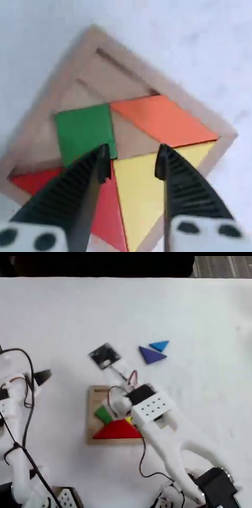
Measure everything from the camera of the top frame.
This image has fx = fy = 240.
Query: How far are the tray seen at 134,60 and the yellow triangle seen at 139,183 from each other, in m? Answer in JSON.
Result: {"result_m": 0.080}
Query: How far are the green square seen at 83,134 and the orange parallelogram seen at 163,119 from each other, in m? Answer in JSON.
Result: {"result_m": 0.052}
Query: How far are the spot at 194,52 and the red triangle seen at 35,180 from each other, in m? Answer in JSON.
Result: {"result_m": 0.134}
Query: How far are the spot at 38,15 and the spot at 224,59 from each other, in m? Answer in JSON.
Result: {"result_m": 0.125}
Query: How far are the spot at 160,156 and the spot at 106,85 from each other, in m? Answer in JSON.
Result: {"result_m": 0.062}
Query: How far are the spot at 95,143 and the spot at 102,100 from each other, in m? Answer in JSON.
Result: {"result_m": 0.029}
